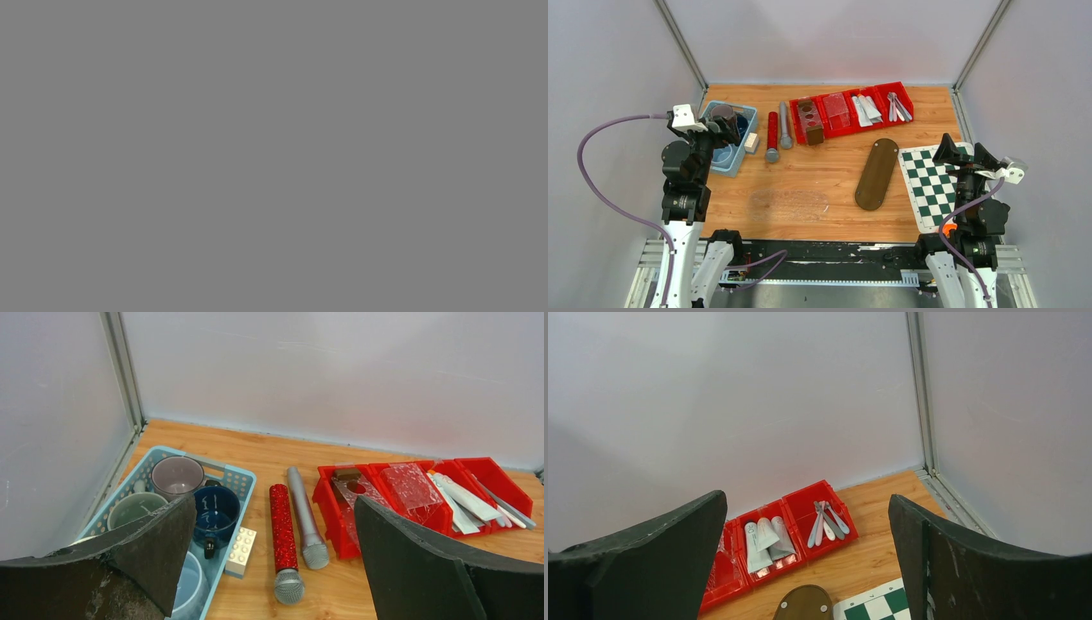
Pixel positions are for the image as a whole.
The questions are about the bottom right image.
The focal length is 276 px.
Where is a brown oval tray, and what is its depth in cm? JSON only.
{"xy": [804, 606], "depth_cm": 47.5}
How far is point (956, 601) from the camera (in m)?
0.076
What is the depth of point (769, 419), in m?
0.711
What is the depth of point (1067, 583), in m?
0.046
